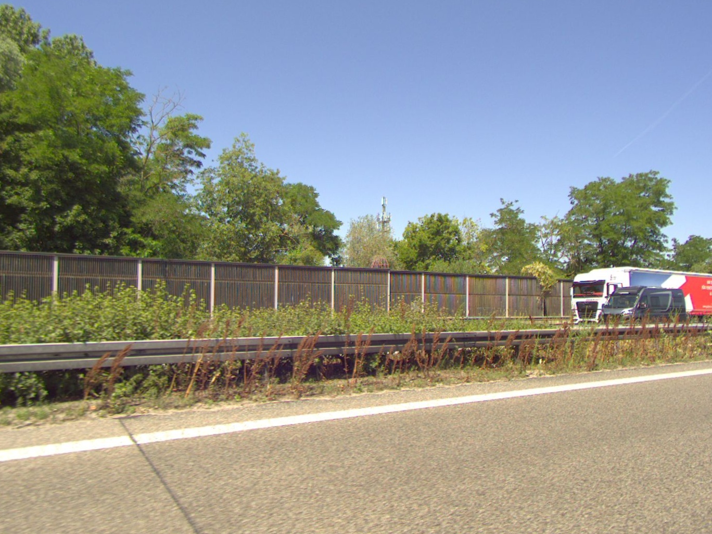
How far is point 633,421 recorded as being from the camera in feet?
19.6

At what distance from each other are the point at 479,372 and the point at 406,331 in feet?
5.02

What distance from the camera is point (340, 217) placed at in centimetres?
4094

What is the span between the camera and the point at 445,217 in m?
46.8

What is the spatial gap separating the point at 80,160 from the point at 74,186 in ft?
4.96

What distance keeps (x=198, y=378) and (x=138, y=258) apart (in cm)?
2207

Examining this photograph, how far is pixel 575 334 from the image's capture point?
36.9ft

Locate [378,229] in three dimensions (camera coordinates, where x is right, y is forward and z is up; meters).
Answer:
(1.72, 40.53, 2.77)

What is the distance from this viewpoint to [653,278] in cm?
3860

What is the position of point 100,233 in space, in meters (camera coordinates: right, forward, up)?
(-14.08, 27.24, 1.76)

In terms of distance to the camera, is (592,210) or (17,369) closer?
(17,369)

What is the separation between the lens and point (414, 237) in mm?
44347

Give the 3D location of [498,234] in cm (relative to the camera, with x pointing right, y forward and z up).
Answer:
(1681, 6254, 368)

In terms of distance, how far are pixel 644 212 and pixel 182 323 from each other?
5596 centimetres

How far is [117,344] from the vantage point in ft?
20.3

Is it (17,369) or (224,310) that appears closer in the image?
(17,369)

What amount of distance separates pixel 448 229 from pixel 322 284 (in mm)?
16530

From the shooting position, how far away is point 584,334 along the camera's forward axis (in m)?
11.1

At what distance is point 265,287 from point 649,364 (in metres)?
22.6

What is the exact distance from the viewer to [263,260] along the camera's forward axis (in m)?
30.3

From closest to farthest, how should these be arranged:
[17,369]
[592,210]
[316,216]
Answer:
[17,369]
[316,216]
[592,210]

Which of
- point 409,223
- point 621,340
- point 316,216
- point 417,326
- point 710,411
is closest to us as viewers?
point 710,411

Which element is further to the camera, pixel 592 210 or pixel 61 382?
pixel 592 210
